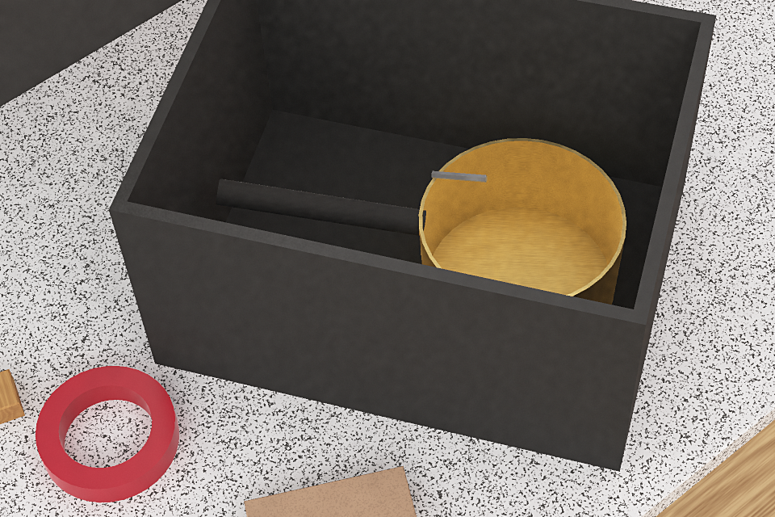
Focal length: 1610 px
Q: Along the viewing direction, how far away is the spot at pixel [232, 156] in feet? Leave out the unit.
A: 4.7
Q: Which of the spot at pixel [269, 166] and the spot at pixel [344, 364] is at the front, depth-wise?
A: spot at pixel [344, 364]
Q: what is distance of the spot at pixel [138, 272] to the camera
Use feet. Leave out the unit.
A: 4.1
